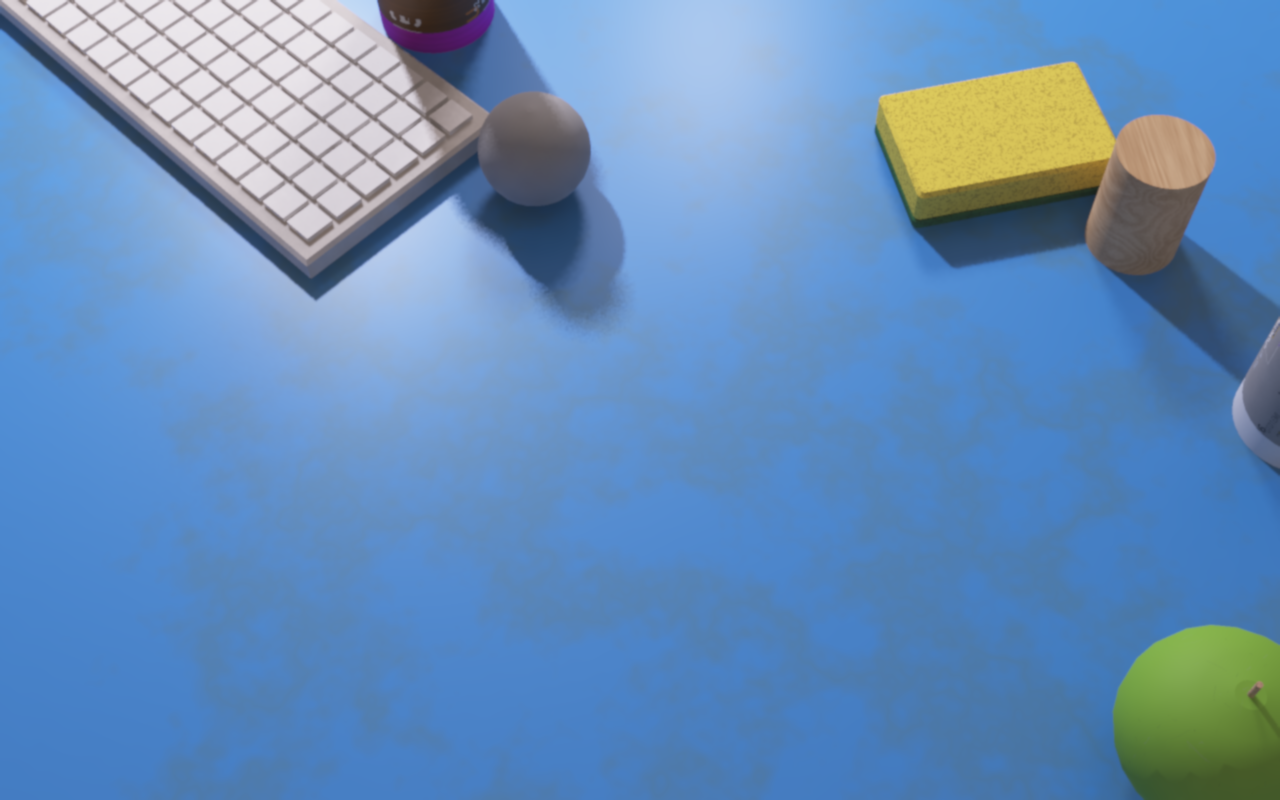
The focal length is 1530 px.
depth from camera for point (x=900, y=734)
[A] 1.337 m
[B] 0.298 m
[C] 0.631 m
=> [C]
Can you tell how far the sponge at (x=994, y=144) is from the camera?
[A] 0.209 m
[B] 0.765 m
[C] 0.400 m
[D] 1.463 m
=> [B]
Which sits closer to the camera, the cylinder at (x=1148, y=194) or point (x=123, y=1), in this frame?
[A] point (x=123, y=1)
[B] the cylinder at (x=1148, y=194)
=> [B]
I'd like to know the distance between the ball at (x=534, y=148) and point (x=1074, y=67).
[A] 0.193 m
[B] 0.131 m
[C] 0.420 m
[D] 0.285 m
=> [D]
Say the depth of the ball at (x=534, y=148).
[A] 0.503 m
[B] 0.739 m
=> [B]
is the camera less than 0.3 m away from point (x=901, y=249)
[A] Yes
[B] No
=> [B]
